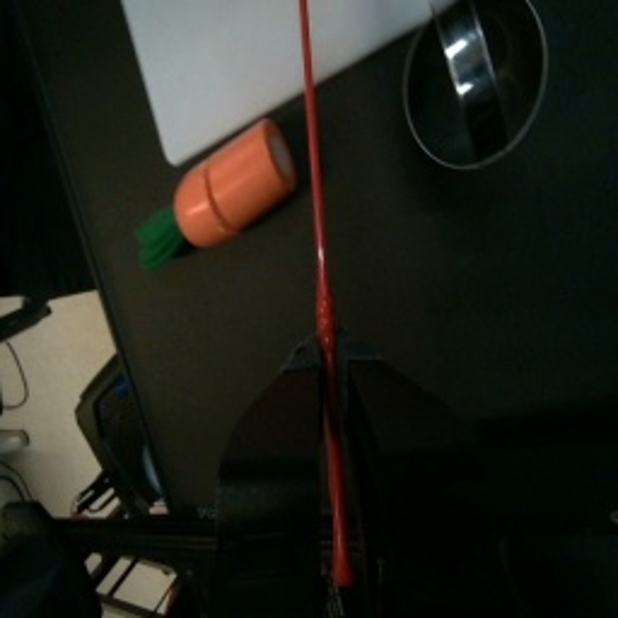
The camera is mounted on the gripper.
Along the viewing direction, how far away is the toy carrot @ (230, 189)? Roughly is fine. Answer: around 20 centimetres
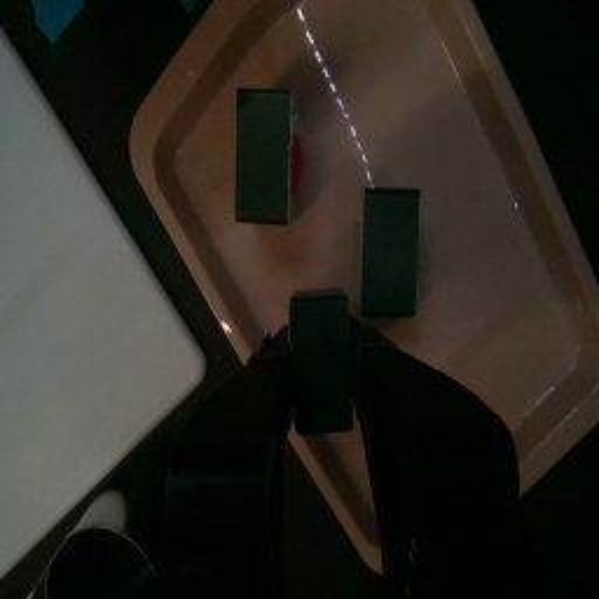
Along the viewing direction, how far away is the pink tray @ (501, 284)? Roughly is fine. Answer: around 17 centimetres
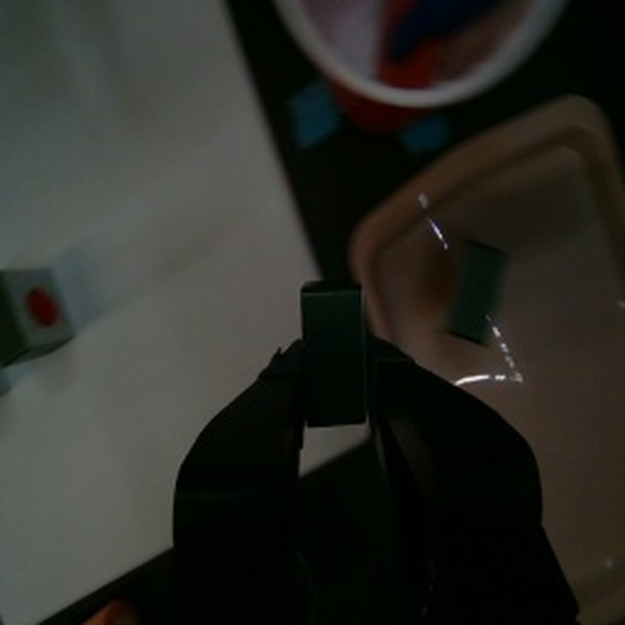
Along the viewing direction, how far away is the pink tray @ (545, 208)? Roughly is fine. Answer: around 21 centimetres
